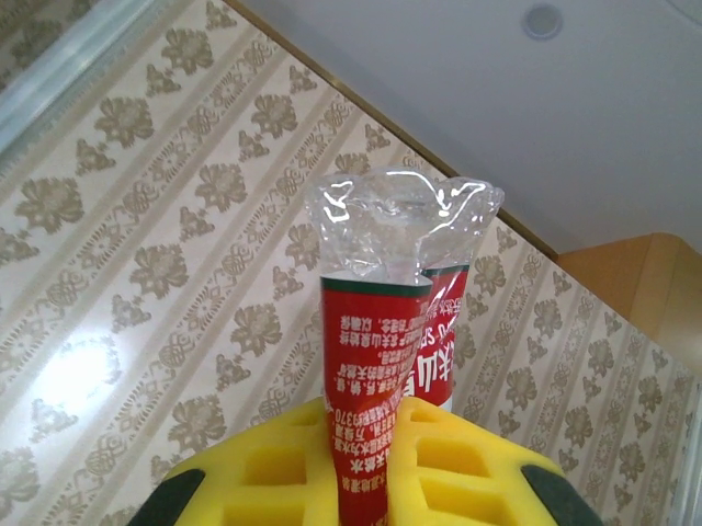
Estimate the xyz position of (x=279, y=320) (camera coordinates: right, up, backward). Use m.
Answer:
(-0.101, -0.076, -0.573)

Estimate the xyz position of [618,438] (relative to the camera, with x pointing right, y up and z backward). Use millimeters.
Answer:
(477, -318, -766)

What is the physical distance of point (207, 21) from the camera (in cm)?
59.8

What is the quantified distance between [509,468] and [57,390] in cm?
55.2

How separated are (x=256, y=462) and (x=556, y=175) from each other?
2.140m

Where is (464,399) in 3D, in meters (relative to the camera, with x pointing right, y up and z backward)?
(0.170, -0.211, -0.661)

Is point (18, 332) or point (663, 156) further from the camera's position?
point (663, 156)

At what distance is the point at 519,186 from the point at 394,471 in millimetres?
2255

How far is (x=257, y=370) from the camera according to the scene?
1.815ft

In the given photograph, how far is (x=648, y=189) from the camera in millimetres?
1757

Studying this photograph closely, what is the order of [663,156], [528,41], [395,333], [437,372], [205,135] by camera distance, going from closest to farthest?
[395,333] → [437,372] → [205,135] → [528,41] → [663,156]

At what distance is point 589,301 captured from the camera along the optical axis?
2.590 feet

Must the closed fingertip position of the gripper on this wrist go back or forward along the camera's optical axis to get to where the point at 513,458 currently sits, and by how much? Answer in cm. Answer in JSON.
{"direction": "back", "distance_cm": 2.9}

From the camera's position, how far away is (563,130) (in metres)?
1.719

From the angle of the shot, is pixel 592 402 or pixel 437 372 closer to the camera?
pixel 437 372

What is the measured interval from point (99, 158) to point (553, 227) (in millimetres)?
2234

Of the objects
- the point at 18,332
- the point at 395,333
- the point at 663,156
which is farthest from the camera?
the point at 663,156

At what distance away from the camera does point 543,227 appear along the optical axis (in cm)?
231.4

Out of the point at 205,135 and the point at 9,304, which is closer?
the point at 9,304

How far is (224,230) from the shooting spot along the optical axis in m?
0.564

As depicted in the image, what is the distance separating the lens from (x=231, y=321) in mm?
551

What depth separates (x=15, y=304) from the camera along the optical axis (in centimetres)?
46.8

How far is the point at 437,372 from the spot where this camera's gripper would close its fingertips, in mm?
23

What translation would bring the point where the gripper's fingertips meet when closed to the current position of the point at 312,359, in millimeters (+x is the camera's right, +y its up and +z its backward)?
(-60, -97, -488)

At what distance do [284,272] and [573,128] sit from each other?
1.562 m

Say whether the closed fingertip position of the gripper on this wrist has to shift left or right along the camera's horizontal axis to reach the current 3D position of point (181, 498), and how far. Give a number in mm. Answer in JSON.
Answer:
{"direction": "left", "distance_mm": 25}

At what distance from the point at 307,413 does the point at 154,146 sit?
0.557m
